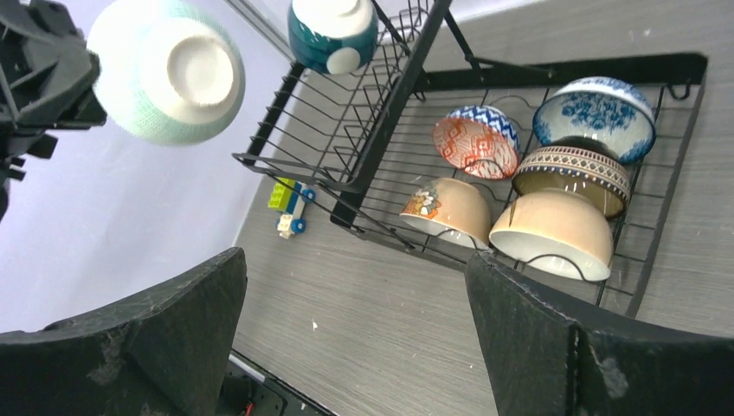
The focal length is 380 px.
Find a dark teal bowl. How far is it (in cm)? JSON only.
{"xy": [325, 54], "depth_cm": 42.6}
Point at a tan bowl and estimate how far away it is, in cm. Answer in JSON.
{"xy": [551, 223], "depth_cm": 33.5}
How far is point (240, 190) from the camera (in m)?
0.936
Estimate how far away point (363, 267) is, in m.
0.601
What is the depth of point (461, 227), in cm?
40.9
